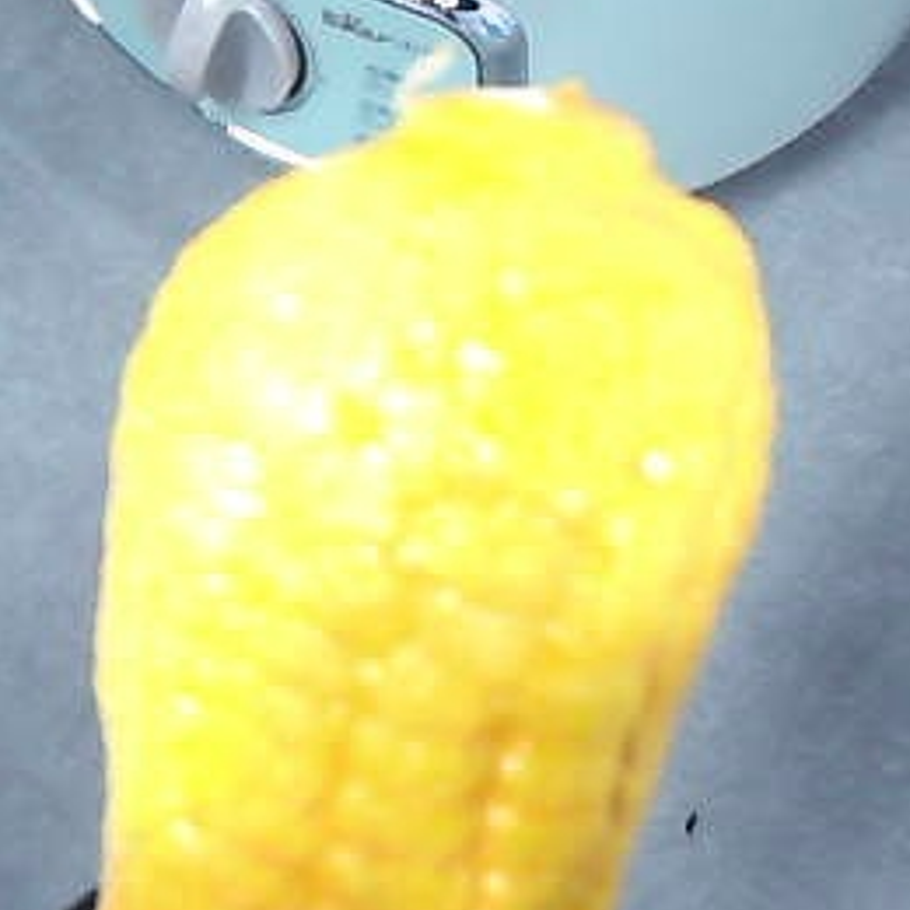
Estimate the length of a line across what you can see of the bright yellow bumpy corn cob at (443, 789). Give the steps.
Actual size: about 3.4 cm
Endpoints: (108, 762), (642, 805)
Size in the image = sqrt((642 - 108)^2 + (805 - 762)^2) = 536 px
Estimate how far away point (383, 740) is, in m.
0.09
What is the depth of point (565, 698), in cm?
9.2
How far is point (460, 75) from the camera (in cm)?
32.1
